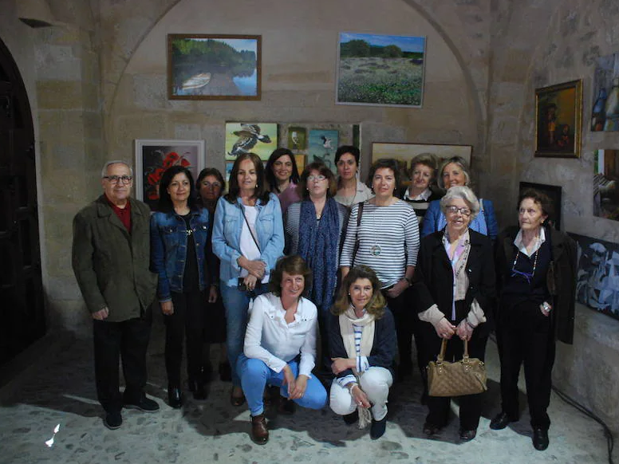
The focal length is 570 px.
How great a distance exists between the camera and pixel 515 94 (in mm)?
5621

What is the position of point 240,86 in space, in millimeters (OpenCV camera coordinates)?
(-720, -1523, 5981)

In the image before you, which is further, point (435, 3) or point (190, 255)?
point (435, 3)

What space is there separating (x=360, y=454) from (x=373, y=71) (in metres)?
3.95

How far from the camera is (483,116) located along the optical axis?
606 cm

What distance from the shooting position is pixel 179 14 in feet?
19.3

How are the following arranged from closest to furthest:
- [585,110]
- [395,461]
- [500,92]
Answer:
[395,461], [585,110], [500,92]

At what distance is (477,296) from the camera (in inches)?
141

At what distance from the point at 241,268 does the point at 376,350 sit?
1.08 metres

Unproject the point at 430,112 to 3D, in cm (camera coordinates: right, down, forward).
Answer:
(131, -130, 612)

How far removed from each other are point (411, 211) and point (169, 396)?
222 cm

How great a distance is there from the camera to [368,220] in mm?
4040

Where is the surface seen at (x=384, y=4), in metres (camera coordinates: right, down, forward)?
(0.78, -2.39, 5.94)

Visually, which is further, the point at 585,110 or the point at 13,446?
the point at 585,110

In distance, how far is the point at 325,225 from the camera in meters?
4.09

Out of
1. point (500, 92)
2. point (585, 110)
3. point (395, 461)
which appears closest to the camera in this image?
point (395, 461)

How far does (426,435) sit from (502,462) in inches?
20.6

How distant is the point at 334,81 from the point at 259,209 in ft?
8.28

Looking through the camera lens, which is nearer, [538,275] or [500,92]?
[538,275]

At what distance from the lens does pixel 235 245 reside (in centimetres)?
400

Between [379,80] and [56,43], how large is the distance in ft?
10.4

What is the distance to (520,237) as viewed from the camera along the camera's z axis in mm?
3782

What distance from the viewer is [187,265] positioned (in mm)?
4006
